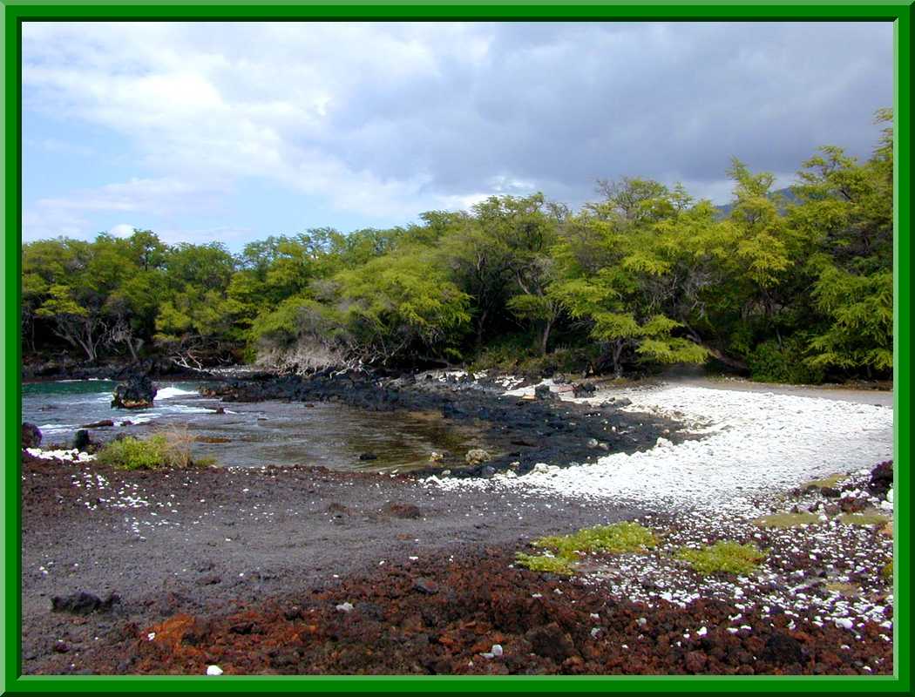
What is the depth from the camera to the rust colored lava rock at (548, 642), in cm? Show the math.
Edge pixels: (528, 641), (574, 641)
Physical size parallel to the image plane ≈ 31.8 cm
Size in the image = 574 - 528 = 46 px
Focal length ≈ 630 px
Distance = focal length · physical size / size in the image = 630 · 31.8 / 46 = 435.5 cm
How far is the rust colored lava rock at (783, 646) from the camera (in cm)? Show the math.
Edge pixels: (762, 654), (804, 654)
Physical size parallel to the image plane ≈ 29.3 cm
Size in the image = 804 - 762 = 42 px
Distance = focal length · physical size / size in the image = 630 · 29.3 / 42 = 439.5 cm
